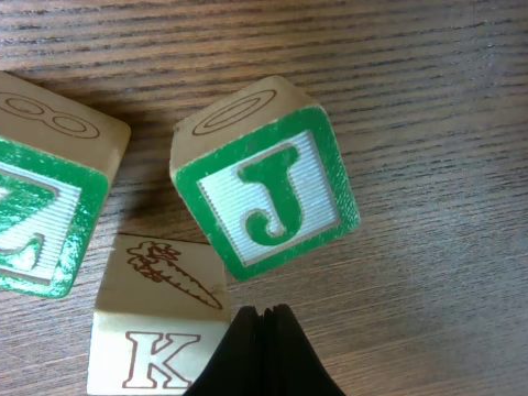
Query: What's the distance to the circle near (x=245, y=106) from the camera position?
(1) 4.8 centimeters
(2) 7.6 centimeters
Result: 2
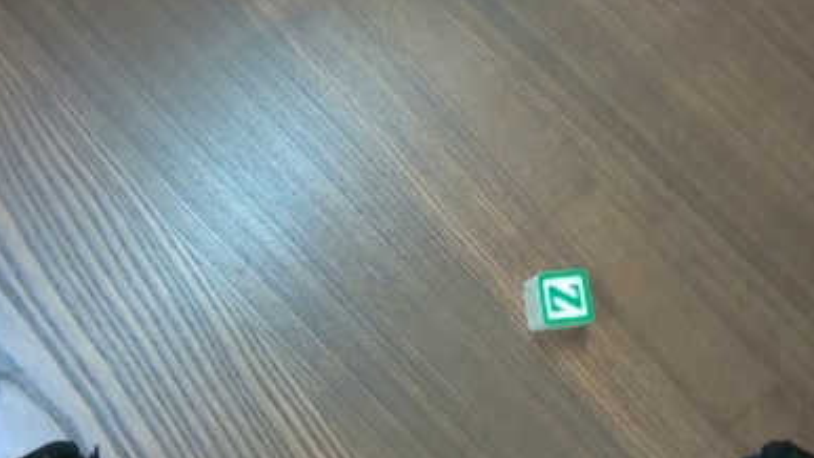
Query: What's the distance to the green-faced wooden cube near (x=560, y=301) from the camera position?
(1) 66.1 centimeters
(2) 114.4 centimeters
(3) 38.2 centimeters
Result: 3
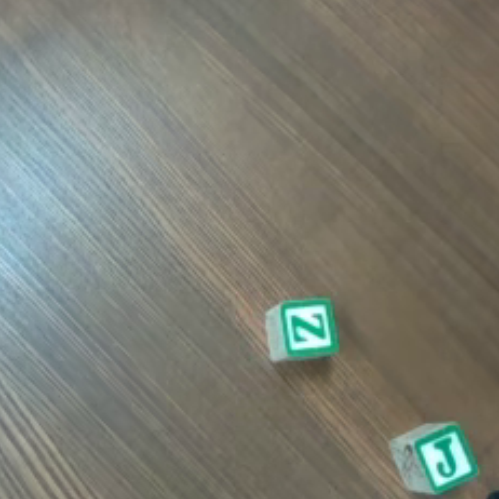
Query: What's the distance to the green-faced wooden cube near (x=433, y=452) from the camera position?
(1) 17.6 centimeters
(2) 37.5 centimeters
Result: 2
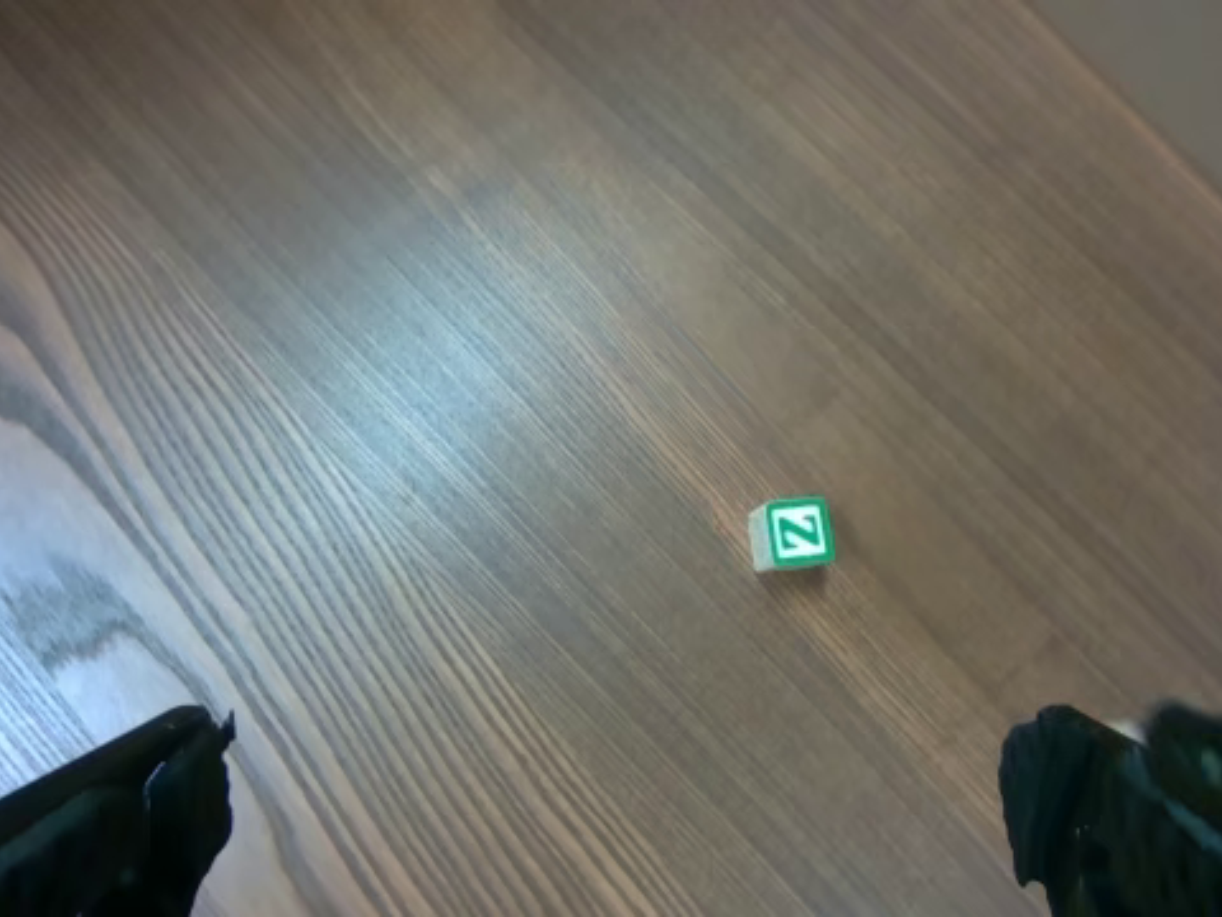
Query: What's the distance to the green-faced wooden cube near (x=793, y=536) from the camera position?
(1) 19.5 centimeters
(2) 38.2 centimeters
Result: 2
